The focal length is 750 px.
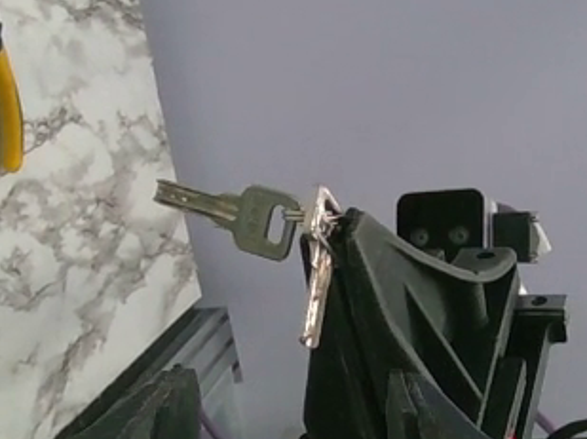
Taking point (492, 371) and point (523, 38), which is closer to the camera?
point (492, 371)

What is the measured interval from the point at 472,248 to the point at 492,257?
0.69 inches

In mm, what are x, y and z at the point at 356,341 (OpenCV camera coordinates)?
(17, 33, 198)

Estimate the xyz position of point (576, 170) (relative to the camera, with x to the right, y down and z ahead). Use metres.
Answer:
(0.266, -0.046, 0.695)

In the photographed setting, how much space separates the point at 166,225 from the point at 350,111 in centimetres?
20.9

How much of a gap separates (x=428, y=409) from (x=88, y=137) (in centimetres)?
53.5

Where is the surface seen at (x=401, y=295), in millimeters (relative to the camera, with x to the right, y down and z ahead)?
(31, 22, 210)

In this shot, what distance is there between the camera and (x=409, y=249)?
0.214 m

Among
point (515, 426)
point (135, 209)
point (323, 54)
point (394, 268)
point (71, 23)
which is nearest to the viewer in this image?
point (394, 268)

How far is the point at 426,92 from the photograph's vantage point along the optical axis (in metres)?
0.711

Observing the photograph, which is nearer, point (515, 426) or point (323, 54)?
point (515, 426)

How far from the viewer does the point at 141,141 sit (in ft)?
2.283

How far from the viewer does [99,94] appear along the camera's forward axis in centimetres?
63.4

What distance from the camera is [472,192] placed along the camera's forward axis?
32.8 cm

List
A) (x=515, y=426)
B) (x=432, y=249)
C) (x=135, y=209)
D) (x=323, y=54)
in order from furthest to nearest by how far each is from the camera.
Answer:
(x=323, y=54) → (x=135, y=209) → (x=432, y=249) → (x=515, y=426)

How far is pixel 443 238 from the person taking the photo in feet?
1.080

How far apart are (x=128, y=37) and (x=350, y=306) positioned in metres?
0.561

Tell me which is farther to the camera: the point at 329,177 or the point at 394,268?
the point at 329,177

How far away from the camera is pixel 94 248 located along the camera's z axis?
59.6 cm

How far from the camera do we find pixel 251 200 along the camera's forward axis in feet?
0.638

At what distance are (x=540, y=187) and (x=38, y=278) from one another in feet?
1.501

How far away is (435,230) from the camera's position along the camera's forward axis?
0.332 metres

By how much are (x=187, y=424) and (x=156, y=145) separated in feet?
1.985
